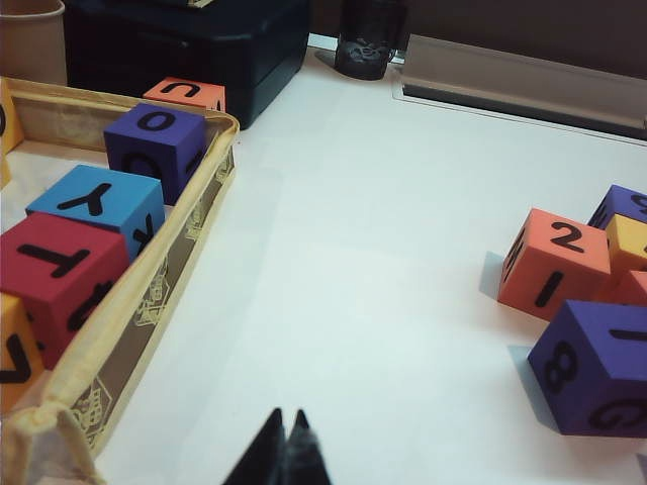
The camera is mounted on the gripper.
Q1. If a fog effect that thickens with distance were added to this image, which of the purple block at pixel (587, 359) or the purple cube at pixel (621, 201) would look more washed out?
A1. the purple cube

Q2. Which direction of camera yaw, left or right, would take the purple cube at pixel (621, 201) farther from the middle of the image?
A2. left

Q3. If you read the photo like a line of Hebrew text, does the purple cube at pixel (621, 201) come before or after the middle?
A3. before

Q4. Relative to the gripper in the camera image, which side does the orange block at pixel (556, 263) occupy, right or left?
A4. right

